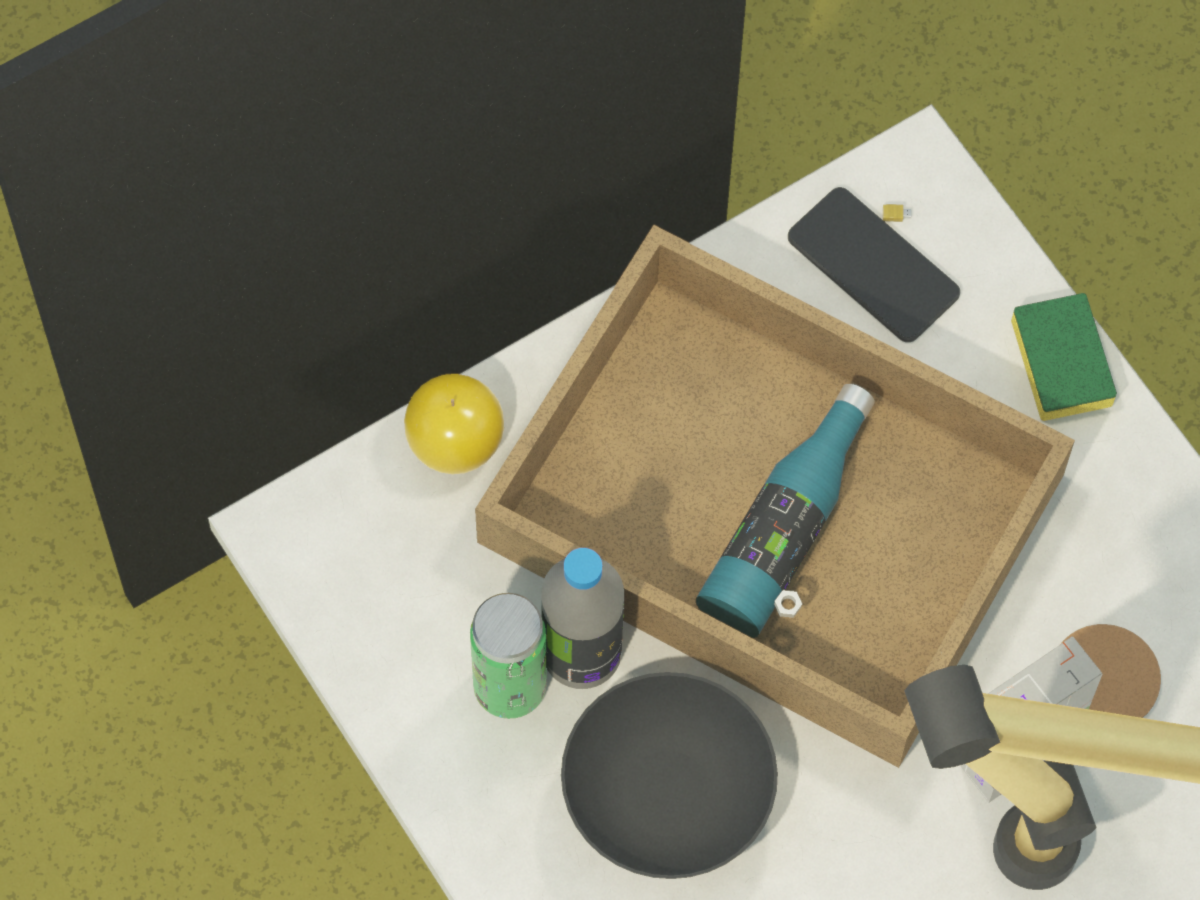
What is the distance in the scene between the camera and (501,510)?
9.941 ft

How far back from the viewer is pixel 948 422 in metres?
3.13

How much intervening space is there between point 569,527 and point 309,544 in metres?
0.22

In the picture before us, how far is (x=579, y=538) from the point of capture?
3.10 metres

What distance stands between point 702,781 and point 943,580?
0.27 meters

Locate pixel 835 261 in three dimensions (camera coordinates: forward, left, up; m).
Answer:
(3.197, -0.204, 0.163)

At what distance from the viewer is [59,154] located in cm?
308.2

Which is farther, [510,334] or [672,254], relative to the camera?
[510,334]

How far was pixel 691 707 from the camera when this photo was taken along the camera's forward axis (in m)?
3.02

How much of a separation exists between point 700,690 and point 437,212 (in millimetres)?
769

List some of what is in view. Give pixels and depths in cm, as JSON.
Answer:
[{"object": "sponge", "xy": [1063, 356], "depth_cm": 314.4}, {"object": "nut", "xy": [788, 596], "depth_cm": 303.4}]

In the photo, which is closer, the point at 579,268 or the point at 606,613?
the point at 606,613

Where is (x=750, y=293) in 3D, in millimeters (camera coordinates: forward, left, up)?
(3116, -127, 132)

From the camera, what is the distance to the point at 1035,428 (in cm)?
306.3

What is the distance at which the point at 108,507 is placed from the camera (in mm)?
3727

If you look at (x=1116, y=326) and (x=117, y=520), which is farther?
(x=1116, y=326)

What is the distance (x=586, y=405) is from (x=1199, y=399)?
1161 mm

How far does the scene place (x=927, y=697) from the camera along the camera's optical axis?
2.58 m
